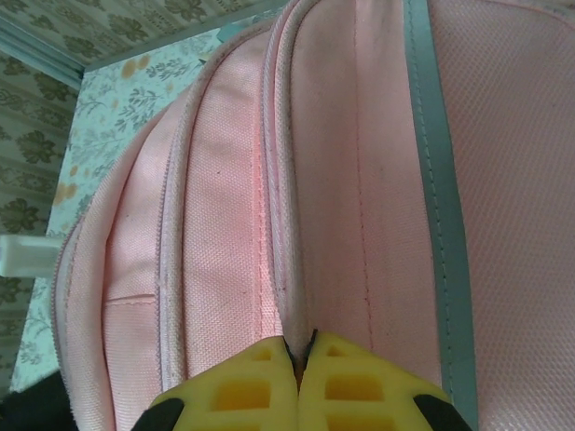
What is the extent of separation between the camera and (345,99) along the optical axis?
11.5 cm

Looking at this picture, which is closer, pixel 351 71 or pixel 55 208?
pixel 351 71

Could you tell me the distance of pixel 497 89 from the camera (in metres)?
0.112

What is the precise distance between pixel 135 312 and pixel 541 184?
0.449ft

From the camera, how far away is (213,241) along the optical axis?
4.52 inches

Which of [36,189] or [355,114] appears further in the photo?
[36,189]

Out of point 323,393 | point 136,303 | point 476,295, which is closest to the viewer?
point 323,393

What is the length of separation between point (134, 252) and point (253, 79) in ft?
0.244

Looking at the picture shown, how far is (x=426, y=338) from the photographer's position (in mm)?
104

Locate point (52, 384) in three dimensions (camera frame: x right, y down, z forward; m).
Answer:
(-0.115, 0.083, 0.177)

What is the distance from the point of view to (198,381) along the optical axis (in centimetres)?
6.8

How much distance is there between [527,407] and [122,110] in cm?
68.5

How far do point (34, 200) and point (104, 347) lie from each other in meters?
0.751

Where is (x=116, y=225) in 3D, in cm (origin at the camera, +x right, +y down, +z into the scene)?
(-6.5, 0.4, 13.9)

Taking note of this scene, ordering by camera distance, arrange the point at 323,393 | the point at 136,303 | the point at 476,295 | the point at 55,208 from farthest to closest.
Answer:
the point at 55,208, the point at 136,303, the point at 476,295, the point at 323,393

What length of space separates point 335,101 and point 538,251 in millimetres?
75

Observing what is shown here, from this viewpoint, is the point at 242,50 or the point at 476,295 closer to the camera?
the point at 476,295

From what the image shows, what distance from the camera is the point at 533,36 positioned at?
0.115 meters

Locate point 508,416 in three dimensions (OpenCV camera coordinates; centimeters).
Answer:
(6.1, 5.5, 9.8)

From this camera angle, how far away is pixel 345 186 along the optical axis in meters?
0.110

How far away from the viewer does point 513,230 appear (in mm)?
105

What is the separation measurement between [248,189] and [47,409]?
0.147 meters

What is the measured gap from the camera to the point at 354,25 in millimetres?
122
